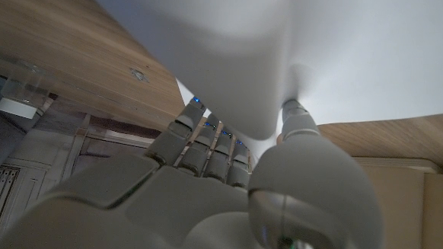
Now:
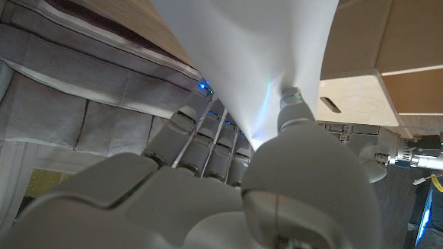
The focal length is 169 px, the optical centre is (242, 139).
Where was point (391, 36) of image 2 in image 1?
[435, 243]
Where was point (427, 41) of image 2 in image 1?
out of view
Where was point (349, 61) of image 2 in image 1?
out of view
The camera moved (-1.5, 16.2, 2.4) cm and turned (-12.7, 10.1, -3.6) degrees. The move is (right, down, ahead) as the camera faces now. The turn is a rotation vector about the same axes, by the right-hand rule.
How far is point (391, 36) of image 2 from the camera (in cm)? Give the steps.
Match in image 1: (435, 243)
Lens distortion: small, but non-square pixels can throw off triangulation
Depth by eye ≈ 18.2 cm
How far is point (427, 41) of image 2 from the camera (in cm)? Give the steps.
Match in image 1: out of view, so can't triangulate
Depth by eye ≈ 15.9 cm
